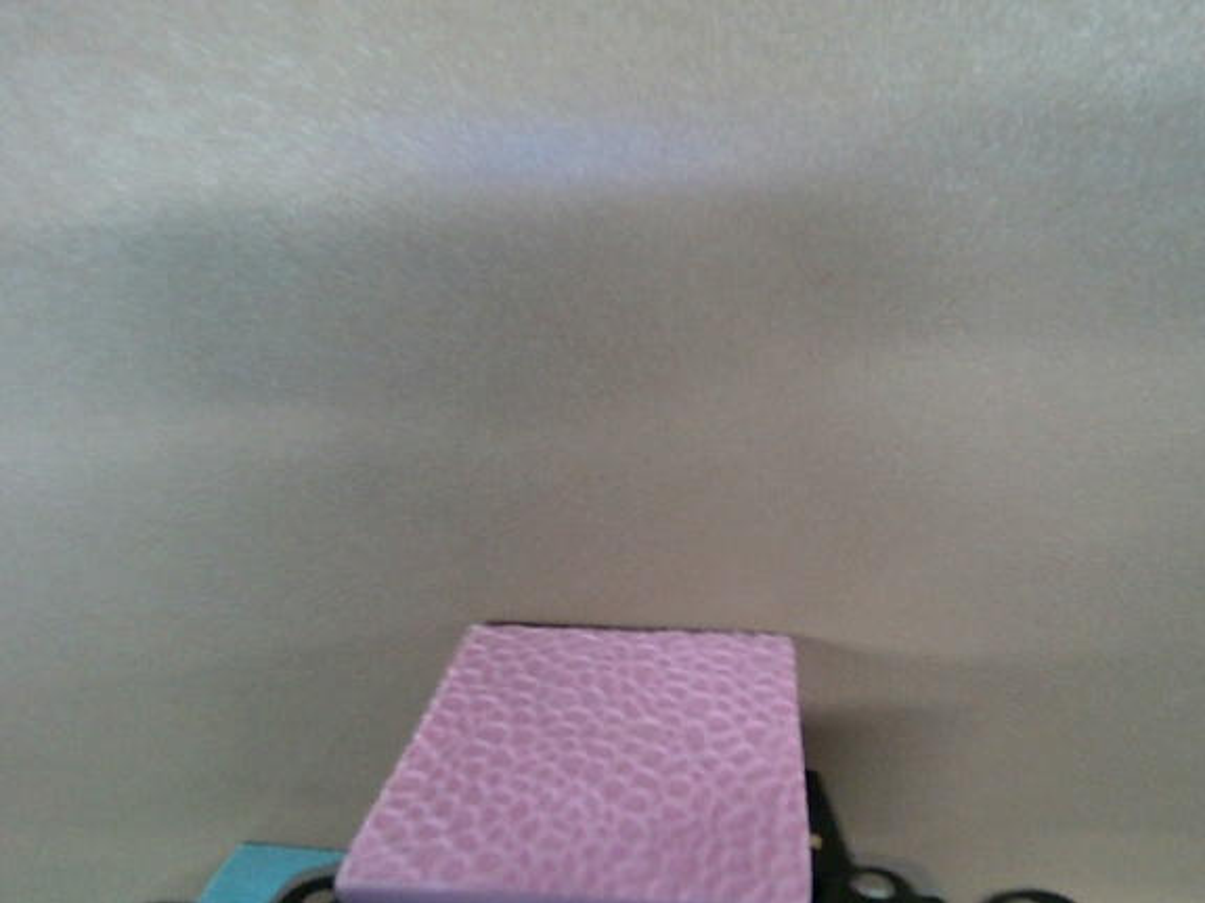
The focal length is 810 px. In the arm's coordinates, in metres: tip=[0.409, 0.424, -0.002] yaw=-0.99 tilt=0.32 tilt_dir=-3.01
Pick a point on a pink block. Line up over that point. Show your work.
Pink block: at (583, 837)
Going straight down, the gripper lands at: (623, 798)
Offset right in the image ~ 0.006 m, after correcting for the viewing angle (in raw pixels, the point is left of the landing spot)
Offset up in the image ~ 0.039 m, after correcting for the viewing angle (in raw pixels, the point is below the landing spot)
Image right, in the arm's axes = (cos(yaw), sin(yaw)) = (cos(-0.99), sin(-0.99)) = (0.549, -0.836)
Image up, in the arm's axes = (-sin(yaw), cos(yaw)) = (0.836, 0.549)
Move = offset right * image right + offset up * image up = 0.006 * (0.549, -0.836) + 0.039 * (0.836, 0.549) = (0.036, 0.016) m
Target = tip + move = (0.409, 0.424) + (0.036, 0.016) = (0.445, 0.440) m
Length of the move = sqrt(0.036**2 + 0.016**2) = 0.039 m
Lined up before moving (within 0.02 m)? 0.039 >= 0.02, so no
